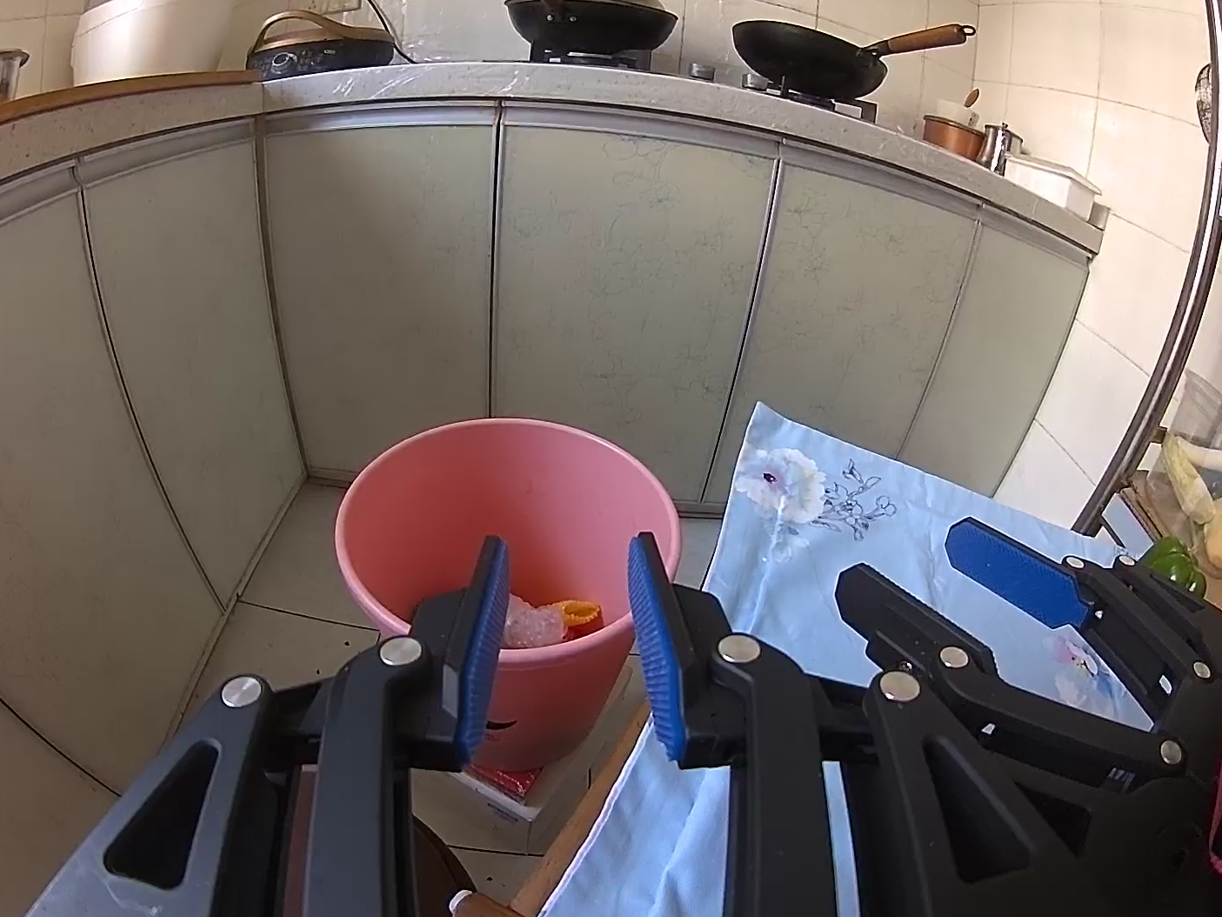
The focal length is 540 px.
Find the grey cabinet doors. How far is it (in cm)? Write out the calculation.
Location: (628, 279)
Endpoints: (497, 289), (743, 331)
Size in pixels = sqrt((743 - 497)^2 + (331 - 289)^2) = 250 px
Physical size: about 38.4 cm
Depth = focal length * physical size / size in pixels = 540 * 38.4 / 250 = 82.9 cm
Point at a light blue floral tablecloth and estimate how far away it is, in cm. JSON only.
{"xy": [828, 514], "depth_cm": 37.6}
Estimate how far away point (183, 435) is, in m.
0.572
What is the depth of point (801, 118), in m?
0.610
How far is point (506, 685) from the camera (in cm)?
26.8
